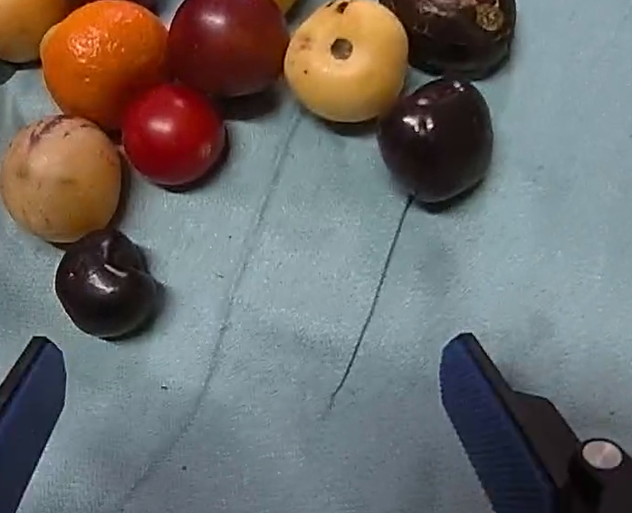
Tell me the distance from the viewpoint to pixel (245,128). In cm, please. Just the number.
17.8

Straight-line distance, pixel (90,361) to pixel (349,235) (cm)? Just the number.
8.7

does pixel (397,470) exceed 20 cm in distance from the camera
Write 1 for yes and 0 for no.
0

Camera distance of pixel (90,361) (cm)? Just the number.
15.9

